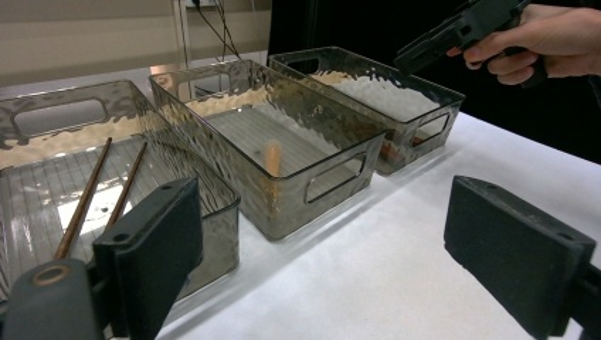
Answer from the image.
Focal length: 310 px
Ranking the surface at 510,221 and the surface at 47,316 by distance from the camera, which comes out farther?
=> the surface at 510,221
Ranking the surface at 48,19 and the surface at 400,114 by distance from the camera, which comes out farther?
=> the surface at 48,19
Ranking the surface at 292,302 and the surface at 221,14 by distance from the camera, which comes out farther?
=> the surface at 221,14
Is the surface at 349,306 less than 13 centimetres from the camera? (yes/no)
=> no
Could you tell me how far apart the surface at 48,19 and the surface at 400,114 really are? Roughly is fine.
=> 133 centimetres
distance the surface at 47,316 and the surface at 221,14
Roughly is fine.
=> 159 centimetres
